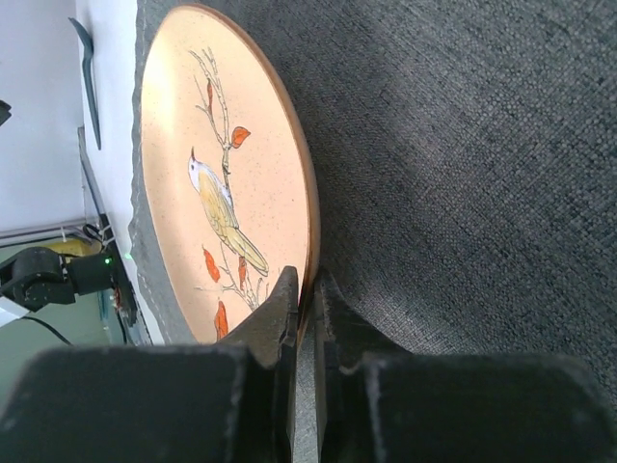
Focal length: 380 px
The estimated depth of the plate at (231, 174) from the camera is 0.198 metres.
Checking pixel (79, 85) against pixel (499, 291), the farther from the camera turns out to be pixel (79, 85).
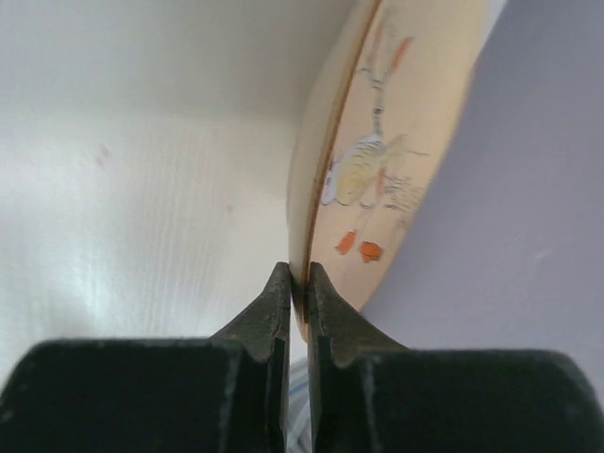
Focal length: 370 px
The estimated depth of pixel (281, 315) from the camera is 0.091 metres.
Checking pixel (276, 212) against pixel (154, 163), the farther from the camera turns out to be pixel (276, 212).
